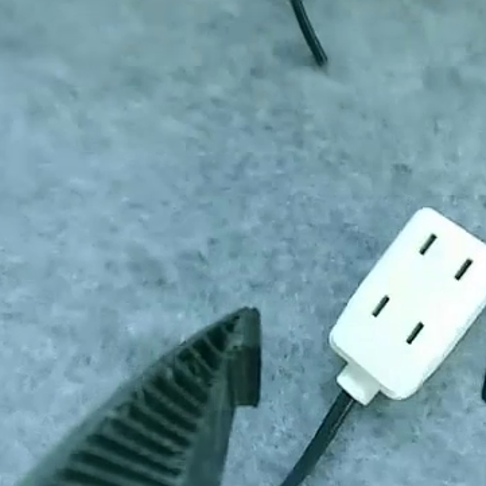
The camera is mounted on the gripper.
the white corded socket span - 5.6 centimeters
object width the white corded socket - 3.0 centimeters
depth reading for the white corded socket - 16.6 centimeters
